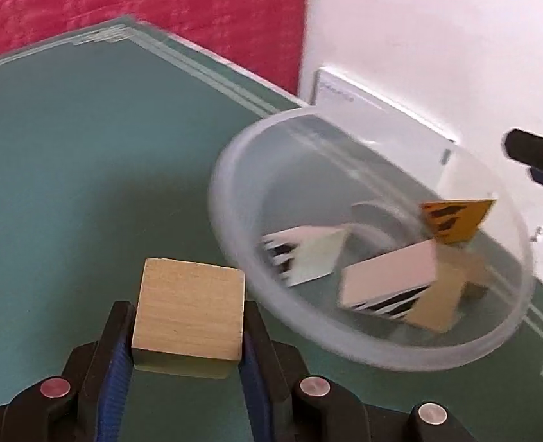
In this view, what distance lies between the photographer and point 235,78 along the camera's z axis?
1.373 ft

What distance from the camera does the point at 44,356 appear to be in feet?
0.58

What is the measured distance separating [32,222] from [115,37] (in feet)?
1.20

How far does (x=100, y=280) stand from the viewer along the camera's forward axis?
21.6 centimetres

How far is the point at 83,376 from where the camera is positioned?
0.08m

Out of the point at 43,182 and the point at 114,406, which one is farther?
the point at 43,182

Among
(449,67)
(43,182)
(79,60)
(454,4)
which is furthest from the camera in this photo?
(449,67)

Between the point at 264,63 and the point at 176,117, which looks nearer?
the point at 176,117

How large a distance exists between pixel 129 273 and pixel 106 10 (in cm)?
54.1

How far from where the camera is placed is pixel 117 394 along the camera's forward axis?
0.263 ft

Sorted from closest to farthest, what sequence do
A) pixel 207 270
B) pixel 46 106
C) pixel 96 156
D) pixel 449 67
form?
pixel 207 270, pixel 96 156, pixel 46 106, pixel 449 67

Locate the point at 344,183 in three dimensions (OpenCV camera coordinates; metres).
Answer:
(0.058, -0.029, 0.307)

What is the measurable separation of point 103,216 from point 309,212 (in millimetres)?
144

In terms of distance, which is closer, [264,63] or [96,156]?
[96,156]

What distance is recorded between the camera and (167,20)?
2.125 ft

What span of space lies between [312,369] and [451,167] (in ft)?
0.68

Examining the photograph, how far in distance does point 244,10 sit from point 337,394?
2.754ft

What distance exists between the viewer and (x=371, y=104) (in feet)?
3.01

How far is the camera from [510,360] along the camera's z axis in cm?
21.2

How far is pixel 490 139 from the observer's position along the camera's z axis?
2.414ft

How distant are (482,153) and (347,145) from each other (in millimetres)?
584

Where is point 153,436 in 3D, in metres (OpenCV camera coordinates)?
(-0.051, 0.102, 0.160)

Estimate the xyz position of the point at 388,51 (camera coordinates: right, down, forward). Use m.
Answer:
(0.283, -0.378, 0.824)
